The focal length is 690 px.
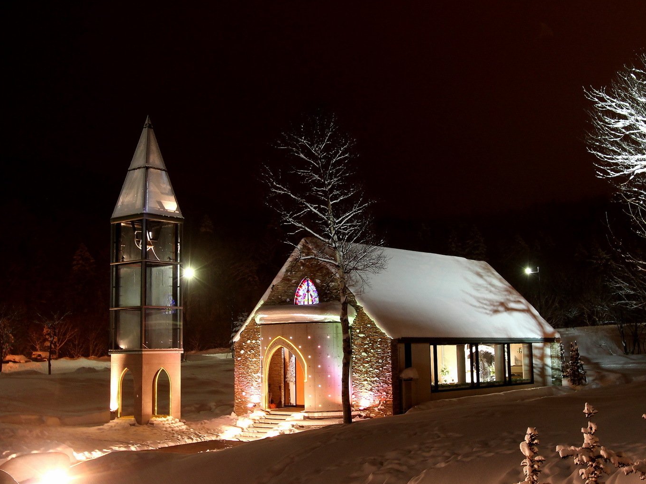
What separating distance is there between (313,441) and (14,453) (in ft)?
23.6

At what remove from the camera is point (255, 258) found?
7292 cm

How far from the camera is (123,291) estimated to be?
860 inches

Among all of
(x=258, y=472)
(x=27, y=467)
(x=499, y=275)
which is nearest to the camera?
(x=27, y=467)

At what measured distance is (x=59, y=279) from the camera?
69.9 metres

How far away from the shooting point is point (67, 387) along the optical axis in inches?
1124

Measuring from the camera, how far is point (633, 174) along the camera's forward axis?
1301 centimetres

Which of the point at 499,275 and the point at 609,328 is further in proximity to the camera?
the point at 609,328

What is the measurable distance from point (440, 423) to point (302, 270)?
9.02m

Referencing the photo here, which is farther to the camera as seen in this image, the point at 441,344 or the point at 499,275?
the point at 499,275

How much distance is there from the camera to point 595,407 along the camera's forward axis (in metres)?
13.3

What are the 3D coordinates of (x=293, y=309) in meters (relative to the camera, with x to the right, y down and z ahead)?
(-0.85, 1.97, 20.03)

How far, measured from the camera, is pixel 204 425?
65.7ft

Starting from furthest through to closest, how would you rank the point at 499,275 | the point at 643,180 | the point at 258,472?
the point at 499,275 > the point at 643,180 > the point at 258,472

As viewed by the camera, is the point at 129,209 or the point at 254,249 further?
the point at 254,249

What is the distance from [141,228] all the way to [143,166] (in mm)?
1954

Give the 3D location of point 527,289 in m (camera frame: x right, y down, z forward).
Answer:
(16.13, 3.77, 54.60)

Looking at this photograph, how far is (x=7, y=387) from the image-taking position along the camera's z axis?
87.5 feet

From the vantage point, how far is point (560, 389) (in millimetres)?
24426

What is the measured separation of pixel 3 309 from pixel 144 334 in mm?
25970

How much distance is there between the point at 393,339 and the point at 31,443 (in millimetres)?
9362

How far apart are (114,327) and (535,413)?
1351 centimetres

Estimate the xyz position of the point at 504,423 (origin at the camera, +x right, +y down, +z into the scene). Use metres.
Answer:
(3.18, 3.17, 12.07)
